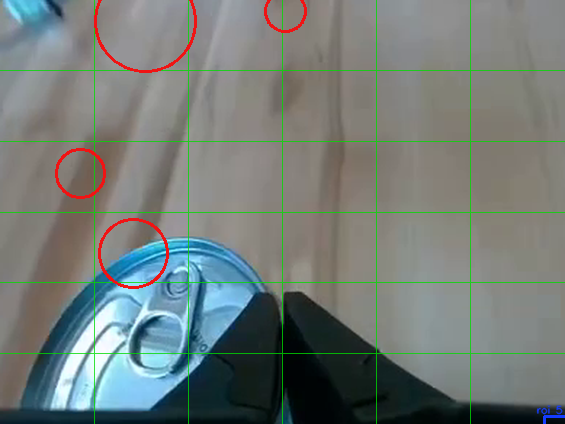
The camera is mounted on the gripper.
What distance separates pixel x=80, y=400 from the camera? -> 0.127 m.
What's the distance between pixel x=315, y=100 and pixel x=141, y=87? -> 0.146 m.
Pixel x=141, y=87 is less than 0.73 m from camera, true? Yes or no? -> Yes.
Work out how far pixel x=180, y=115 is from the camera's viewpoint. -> 0.295 m.
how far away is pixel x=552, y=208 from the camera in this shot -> 0.175 m.
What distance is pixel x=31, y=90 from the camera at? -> 0.407 m.
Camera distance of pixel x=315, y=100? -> 0.255 m.
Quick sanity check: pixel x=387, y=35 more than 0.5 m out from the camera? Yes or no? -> No.
